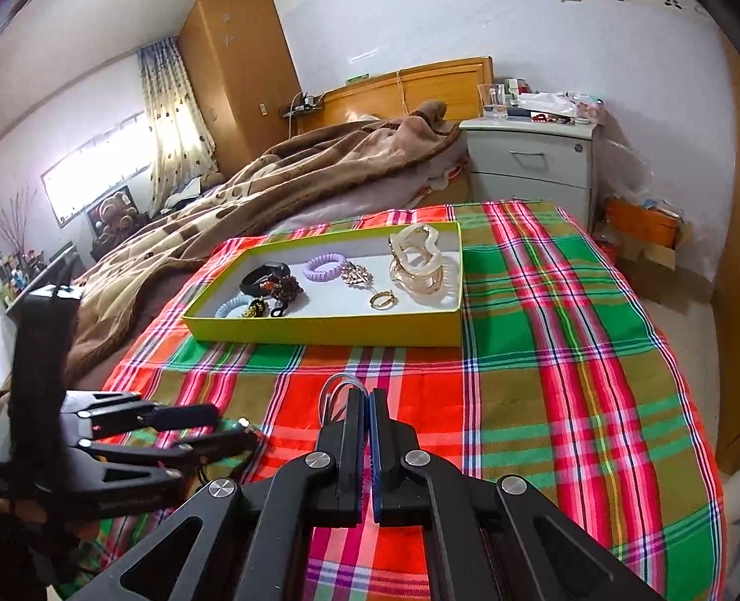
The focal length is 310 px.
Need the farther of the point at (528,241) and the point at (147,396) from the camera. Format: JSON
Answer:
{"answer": "point at (528,241)"}
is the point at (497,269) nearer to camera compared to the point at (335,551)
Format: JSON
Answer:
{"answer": false}
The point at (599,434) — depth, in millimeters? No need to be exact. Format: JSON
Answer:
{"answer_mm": 130}
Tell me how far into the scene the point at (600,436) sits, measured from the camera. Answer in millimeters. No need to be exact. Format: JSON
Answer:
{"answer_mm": 129}
